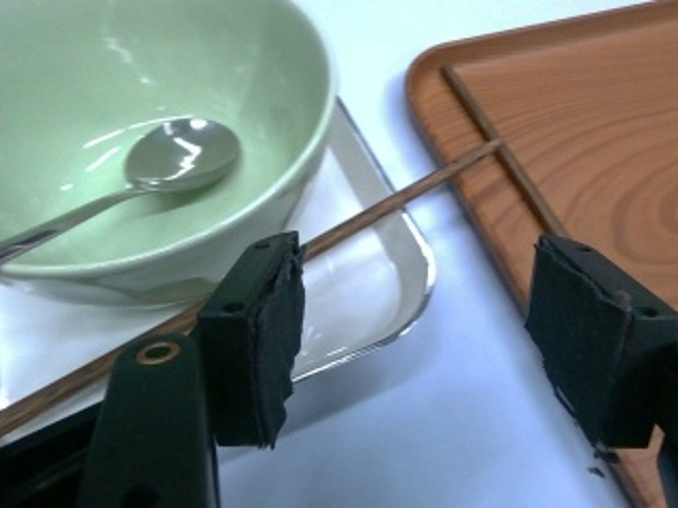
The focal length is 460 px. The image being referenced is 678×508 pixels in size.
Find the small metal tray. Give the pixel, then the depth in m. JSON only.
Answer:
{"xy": [393, 286], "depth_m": 0.168}

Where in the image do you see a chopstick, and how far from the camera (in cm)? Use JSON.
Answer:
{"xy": [393, 200], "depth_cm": 16.5}

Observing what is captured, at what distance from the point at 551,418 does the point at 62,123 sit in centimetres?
19.8

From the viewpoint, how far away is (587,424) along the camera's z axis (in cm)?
7.7

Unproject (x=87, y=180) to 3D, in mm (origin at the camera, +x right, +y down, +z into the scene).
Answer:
(-92, -27, 177)

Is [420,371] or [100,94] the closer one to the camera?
[420,371]

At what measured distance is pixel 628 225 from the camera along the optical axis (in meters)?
0.180

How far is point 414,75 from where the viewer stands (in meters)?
0.211

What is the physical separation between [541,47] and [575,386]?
21.0 centimetres

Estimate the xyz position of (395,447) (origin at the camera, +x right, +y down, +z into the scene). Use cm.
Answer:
(1.8, 6.1, 14.3)

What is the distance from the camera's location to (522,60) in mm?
230

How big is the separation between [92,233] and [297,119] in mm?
85

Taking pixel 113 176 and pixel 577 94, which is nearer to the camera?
pixel 113 176

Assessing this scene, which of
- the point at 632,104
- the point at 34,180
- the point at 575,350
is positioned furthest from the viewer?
the point at 632,104

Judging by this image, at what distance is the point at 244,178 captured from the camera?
18.2 cm

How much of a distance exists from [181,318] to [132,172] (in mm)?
55

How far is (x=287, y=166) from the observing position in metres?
0.177

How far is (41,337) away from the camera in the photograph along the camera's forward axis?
0.160m

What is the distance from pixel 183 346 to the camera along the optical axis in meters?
0.071
